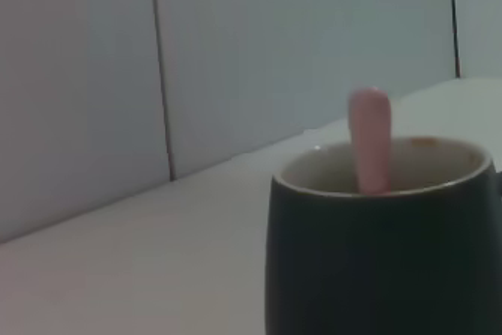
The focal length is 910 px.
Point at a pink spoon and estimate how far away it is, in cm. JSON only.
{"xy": [370, 122], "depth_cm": 35.9}
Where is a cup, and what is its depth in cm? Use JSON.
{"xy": [394, 296], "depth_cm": 29.8}
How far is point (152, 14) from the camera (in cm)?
62.7
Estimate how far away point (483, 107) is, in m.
0.799
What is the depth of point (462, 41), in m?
0.934
